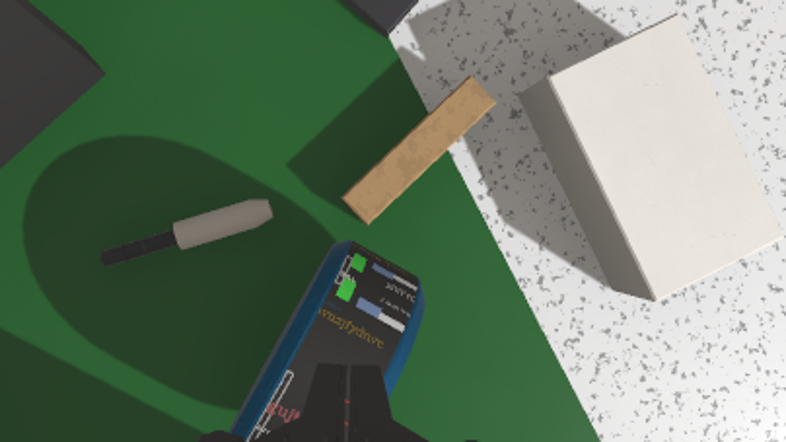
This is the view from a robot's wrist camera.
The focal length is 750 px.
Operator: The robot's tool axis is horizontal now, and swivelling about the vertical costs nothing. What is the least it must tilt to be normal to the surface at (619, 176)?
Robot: Around 90 deg
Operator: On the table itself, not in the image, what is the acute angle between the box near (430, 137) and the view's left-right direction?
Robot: Around 43 deg
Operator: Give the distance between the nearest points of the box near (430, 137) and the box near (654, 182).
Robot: Around 0.014 metres
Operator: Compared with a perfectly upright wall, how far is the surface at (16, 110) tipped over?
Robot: Around 18 deg
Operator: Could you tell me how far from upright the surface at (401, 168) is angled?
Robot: Around 90 deg
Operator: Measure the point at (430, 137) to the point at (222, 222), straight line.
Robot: Around 0.085 metres
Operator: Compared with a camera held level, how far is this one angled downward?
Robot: Around 85 deg
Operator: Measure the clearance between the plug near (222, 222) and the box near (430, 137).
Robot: Around 0.027 metres
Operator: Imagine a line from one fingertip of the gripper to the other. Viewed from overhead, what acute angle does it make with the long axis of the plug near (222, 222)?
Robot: Around 19 deg
